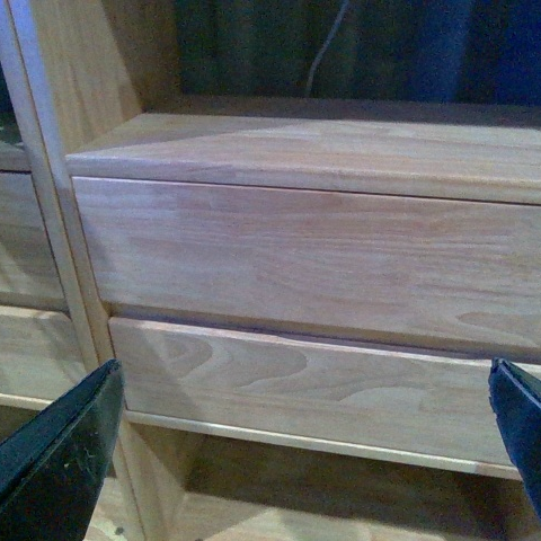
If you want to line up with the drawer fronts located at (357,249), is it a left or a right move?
right
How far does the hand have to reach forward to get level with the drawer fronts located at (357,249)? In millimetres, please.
around 255 millimetres
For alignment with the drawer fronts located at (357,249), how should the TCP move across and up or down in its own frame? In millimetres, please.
65 millimetres right, then 97 millimetres down
